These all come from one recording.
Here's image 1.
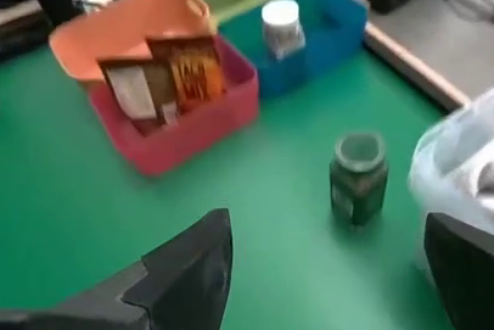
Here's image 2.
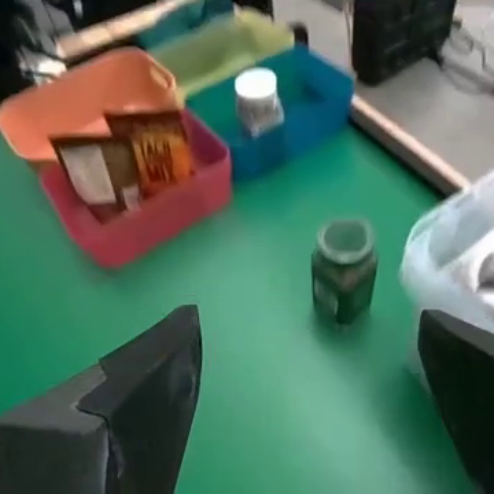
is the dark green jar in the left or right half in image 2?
right

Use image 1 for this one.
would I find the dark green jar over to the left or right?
right

